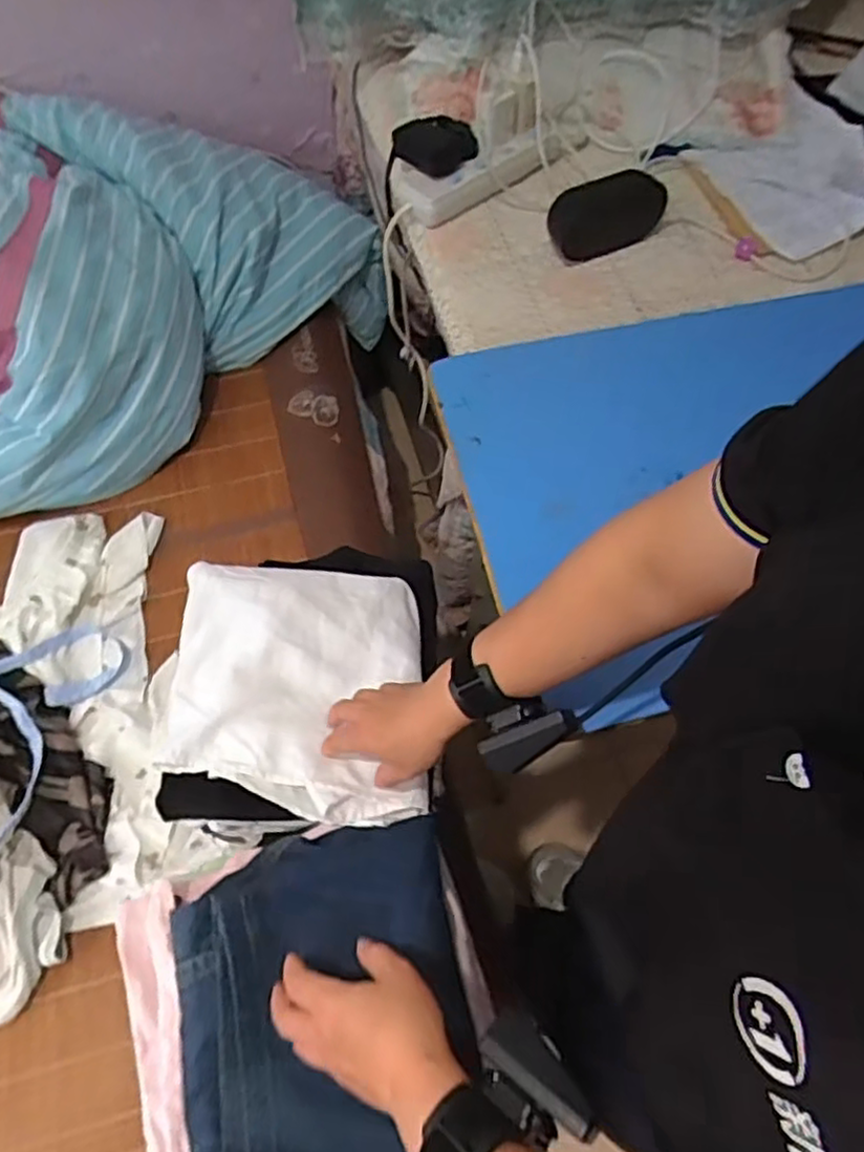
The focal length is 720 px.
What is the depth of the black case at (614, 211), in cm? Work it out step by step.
Endpoints: (547, 233), (667, 192)
Physical size ≈ 14.4 cm
Apparent size = sqrt((667 - 547)^2 + (233 - 192)^2) = 127 px
Distance from the camera = focal length * physical size / apparent size = 720 * 14.4 / 127 = 81.6 cm
